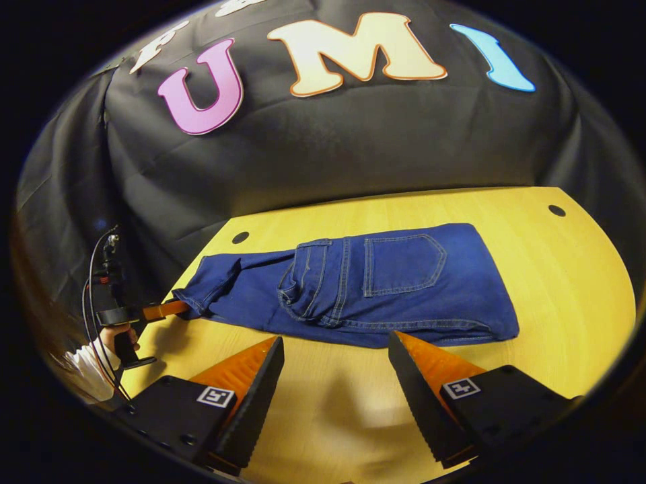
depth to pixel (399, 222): 44.0 cm
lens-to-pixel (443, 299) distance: 22.5 cm
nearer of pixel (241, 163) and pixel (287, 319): Pixel (287, 319)
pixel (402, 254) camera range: 30.9 cm
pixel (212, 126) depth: 43.7 cm
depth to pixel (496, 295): 20.2 cm
